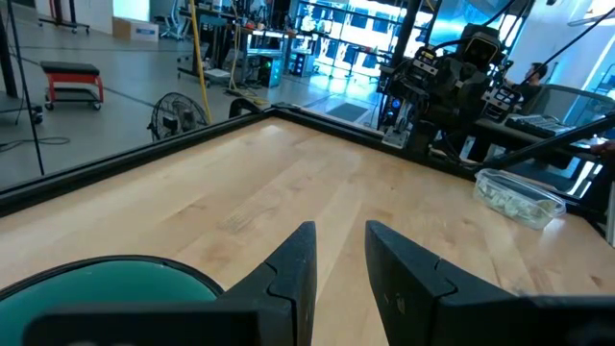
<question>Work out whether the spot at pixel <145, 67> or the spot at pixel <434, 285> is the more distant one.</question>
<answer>The spot at pixel <145, 67>, I'd say.</answer>
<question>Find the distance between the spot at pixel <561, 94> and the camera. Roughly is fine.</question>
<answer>Roughly 90 inches from the viewpoint.</answer>
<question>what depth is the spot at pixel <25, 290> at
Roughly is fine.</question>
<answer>The spot at pixel <25, 290> sits about 5 inches away.</answer>
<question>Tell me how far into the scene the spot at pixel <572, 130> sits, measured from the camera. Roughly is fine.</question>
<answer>Close to 23 inches.</answer>
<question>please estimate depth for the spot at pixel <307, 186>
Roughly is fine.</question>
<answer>Close to 19 inches.</answer>
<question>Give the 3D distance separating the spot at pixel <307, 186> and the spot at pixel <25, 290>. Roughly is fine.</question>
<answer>approx 15 inches</answer>
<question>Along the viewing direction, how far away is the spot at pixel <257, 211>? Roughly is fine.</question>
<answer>Its depth is about 16 inches.</answer>
